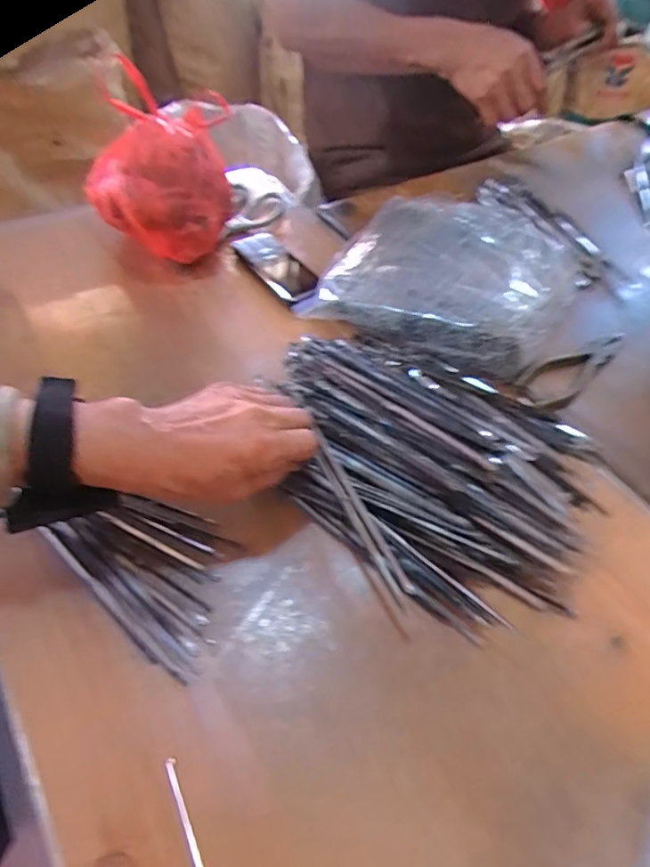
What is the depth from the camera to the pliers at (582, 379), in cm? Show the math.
Edge pixels: (515, 384), (621, 346)
Physical size parallel to the image plane ≈ 11.3 cm
Apparent size = √((621 − 515)² + (384 − 346)²) = 113 px
Focal length ≈ 500 px
Distance = focal length × physical size / apparent size = 500 × 11.3 / 113 = 50.0 cm
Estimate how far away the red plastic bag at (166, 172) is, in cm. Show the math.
Edge pixels: (116, 54), (191, 264)
Physical size parallel to the image plane ≈ 23.8 cm
Apparent size = √((191 − 116)² + (264 − 54)²) = 223 px
Distance = focal length × physical size / apparent size = 500 × 23.8 / 223 = 53.4 cm
